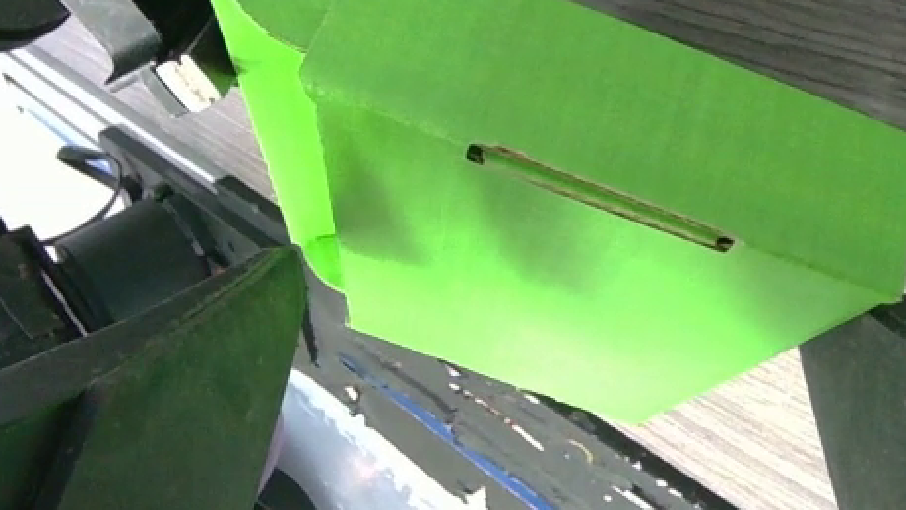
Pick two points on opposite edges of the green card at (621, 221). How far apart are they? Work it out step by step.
Real span ≈ 9.2 cm
Edges: (240, 84), (866, 310)
Span in pixels = √((866 - 240)² + (310 - 84)²) = 666 px
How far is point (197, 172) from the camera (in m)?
0.43
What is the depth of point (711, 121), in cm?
10.7
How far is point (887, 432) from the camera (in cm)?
10.7
